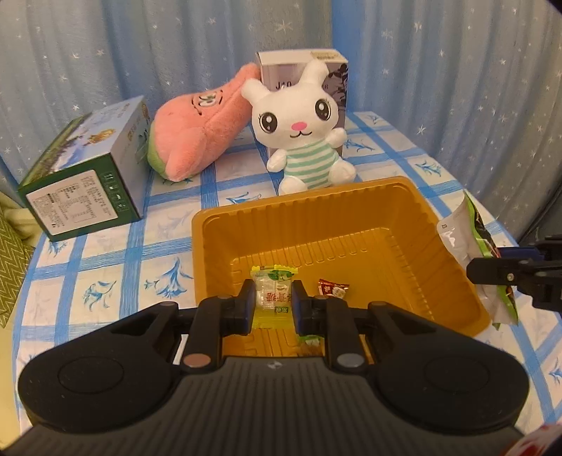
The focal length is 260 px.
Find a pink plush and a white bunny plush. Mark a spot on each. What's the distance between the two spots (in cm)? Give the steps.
Pink plush: at (194, 127), depth ≈ 37.5 cm
White bunny plush: at (295, 119), depth ≈ 32.1 cm
Gap in the image plane ≈ 15.2 cm
Depth gap = 37.5 - 32.1 = 5.4 cm
Distance = sqrt(gap in the image plane^2 + depth gap^2) = sqrt(15.2^2 + 5.4^2) = 16.1 cm
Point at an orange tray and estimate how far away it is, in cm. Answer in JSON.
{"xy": [371, 236], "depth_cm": 33.2}
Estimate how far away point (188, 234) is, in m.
0.35
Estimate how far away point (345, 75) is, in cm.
35.3
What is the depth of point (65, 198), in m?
0.30
